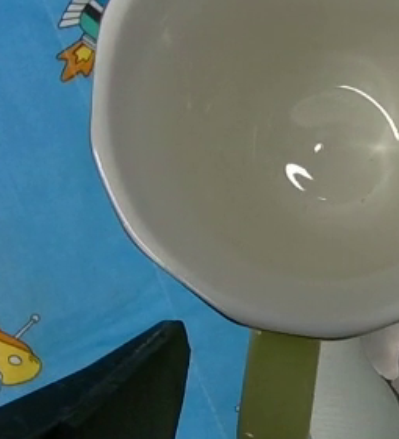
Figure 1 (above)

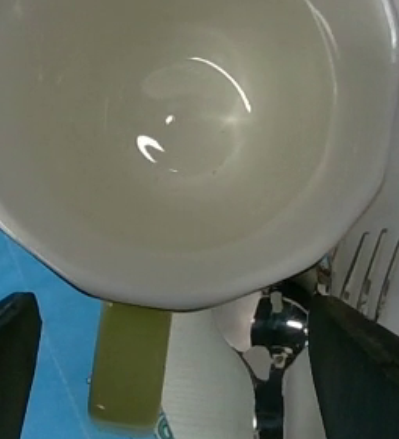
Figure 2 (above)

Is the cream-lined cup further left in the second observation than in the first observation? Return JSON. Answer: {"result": "yes"}
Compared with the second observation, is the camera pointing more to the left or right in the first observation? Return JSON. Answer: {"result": "left"}
